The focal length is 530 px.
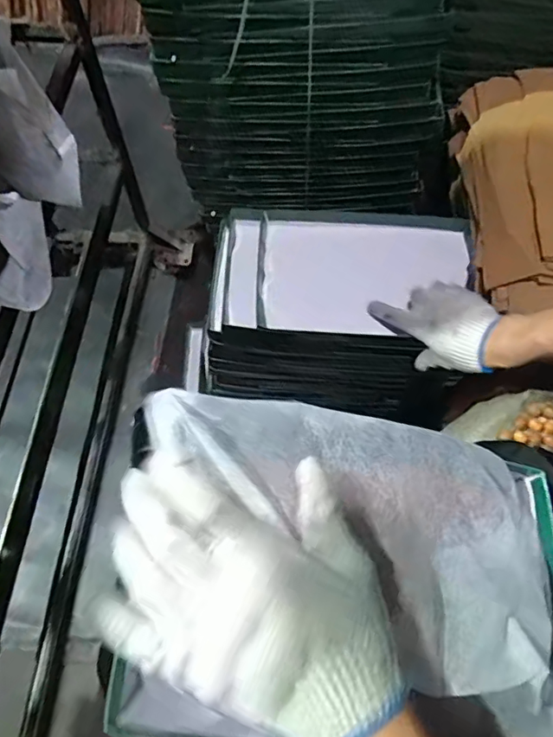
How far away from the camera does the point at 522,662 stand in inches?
13.05

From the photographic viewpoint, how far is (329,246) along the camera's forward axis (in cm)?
80.6

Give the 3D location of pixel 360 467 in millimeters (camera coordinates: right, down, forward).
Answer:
(56, 66, 356)

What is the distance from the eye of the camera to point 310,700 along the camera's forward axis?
274 mm

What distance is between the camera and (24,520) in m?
0.717

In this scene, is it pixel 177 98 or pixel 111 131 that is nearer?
pixel 177 98

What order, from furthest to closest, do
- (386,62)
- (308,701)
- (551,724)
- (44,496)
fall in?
1. (44,496)
2. (386,62)
3. (551,724)
4. (308,701)

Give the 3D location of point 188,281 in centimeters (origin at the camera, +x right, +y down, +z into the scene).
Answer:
(-21.3, -21.2, 127.1)

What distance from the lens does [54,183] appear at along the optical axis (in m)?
0.547

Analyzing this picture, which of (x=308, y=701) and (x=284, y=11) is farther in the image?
(x=284, y=11)

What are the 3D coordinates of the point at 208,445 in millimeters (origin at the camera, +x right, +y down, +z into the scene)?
(-41, 46, 322)

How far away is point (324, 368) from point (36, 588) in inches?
26.76

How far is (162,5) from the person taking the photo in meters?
0.645

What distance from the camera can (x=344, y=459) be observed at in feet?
1.173

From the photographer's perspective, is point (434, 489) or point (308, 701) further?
point (434, 489)

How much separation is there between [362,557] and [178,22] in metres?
0.684

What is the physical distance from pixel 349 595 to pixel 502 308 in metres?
0.498

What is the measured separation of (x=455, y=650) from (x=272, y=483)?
152mm

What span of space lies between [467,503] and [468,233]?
0.553 m

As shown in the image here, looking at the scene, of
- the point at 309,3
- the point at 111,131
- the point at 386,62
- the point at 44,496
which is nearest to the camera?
the point at 309,3

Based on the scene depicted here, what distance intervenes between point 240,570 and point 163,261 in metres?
1.003

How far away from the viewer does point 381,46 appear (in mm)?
684

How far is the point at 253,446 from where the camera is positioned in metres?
0.335
